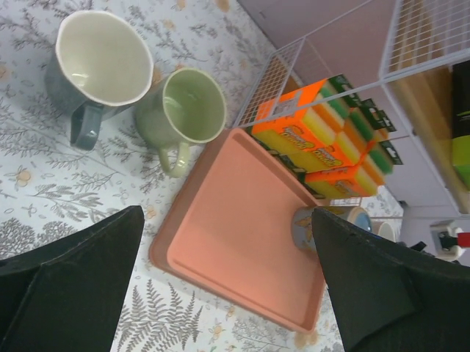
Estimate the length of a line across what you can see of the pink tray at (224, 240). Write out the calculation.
Real span ≈ 23.1 cm
Edges: (227, 298), (287, 171)
Span in pixels = √((287 − 227)² + (298 − 171)²) = 140 px
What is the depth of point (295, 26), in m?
0.540
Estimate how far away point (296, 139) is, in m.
0.432
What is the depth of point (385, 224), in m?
0.635
